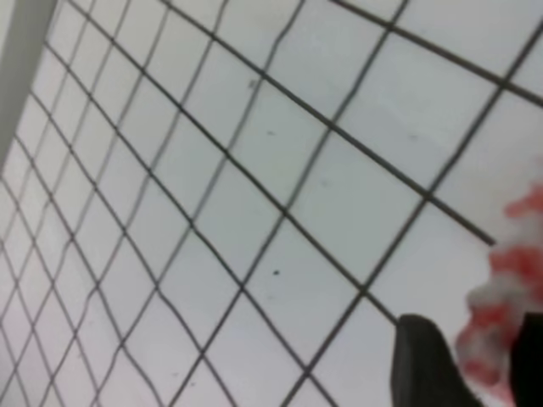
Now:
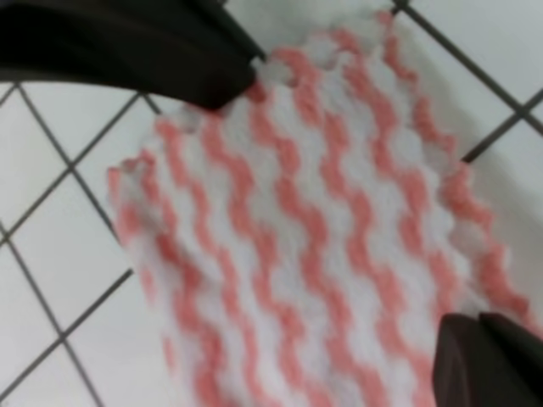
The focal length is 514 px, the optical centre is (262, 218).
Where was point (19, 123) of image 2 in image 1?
[290, 249]
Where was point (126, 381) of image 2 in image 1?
out of view
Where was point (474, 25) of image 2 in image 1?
out of view
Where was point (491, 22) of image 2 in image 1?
out of view
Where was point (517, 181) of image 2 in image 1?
out of view
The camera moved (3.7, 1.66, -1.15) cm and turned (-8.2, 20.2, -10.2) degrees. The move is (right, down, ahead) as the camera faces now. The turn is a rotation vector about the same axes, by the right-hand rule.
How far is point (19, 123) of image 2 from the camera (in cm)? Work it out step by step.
Match in image 1: (290, 249)
Lens distortion: small
With the camera's turn undone = (290, 249) rotated by (8.2, -20.2, 10.2) degrees = (105, 163)
Disparity in x = 105 - 19 = 86 px
Pixels from centre = 105 - 262 = -157 px
Depth = (focal length * move right - pixels from centre * move ahead) / disparity = (514 * 3.7 - (-157) * (-1.15)) / 86 = (1901.8 - 180.55) / 86 = 1721.25 / 86 = 20.0 cm
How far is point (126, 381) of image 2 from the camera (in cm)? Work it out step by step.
Match in image 1: out of view, so can't triangulate
Estimated depth ~ 17.5 cm
